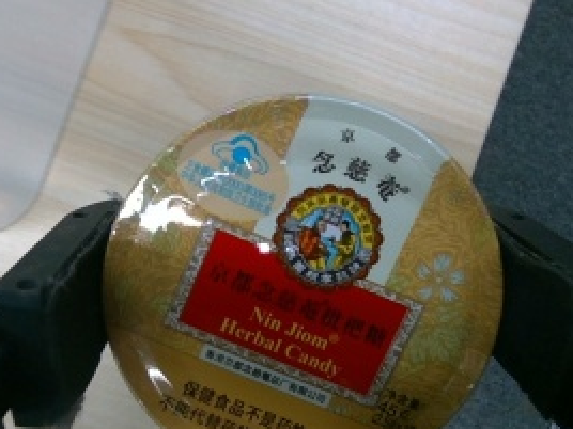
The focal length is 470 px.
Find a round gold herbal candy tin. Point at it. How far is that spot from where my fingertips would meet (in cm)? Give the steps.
Where the fingertips would meet: pixel (288, 227), depth ≈ 11.2 cm
Round gold herbal candy tin: pixel (304, 261), depth ≈ 6.8 cm
Forward = object depth - fingertip depth = 6.8 - 11.2 = -4.4 cm
Right of the fingertips ≈ -0.1 cm
Down from the fingertips ≈ 0.2 cm
Distance = sqrt(forward^2 + right^2 + down^2) = sqrt((-4.4)^2 + (-0.1)^2 + 0.2^2) = 4.4 cm
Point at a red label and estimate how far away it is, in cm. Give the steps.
Pixel: (326, 331)
Edges: (197, 272), (388, 353)
Apparent size = sqrt((388 - 197)^2 + (353 - 272)^2) = 207 px
Physical size ≈ 3.1 cm
Distance = focal length * physical size / apparent size = 470 * 3.1 / 207 = 7.0 cm
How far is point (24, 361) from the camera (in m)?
0.064
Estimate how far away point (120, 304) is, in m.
0.071
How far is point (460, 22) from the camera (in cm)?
17.8
